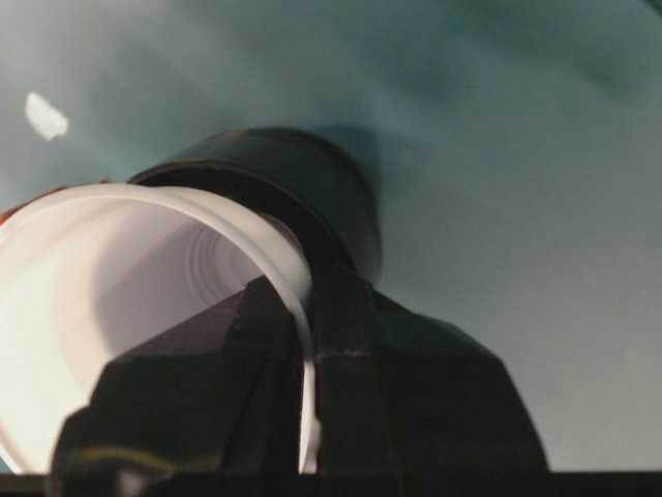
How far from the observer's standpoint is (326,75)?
0.198 meters

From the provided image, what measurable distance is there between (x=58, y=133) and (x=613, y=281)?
0.195 meters

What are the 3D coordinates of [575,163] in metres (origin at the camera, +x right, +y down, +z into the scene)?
(0.068, -0.034, 0.190)

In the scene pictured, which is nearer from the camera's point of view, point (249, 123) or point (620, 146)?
point (620, 146)

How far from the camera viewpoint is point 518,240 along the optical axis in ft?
0.664

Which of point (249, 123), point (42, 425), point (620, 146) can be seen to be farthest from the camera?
point (249, 123)

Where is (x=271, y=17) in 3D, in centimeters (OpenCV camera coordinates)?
(-2.2, -7.9, 19.4)

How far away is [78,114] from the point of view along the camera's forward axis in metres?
0.224

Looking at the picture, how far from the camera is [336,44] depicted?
193mm

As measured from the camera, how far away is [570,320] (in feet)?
0.680

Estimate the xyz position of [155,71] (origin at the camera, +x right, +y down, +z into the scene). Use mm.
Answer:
(-62, -68, 211)

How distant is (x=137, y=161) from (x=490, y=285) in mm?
128

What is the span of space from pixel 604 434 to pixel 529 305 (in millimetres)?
54

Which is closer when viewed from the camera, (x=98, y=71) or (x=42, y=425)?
(x=42, y=425)

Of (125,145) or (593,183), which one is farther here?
(125,145)

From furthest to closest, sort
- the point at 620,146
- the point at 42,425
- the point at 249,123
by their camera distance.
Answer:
the point at 249,123
the point at 620,146
the point at 42,425

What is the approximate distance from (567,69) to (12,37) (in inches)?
7.14

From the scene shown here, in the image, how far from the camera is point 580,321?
0.678 ft

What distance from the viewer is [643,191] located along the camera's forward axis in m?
0.188

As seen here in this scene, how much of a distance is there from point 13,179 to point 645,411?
24.1cm

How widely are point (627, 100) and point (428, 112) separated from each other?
0.183ft

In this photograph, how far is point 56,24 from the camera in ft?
0.698

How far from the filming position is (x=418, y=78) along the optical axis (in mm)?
191
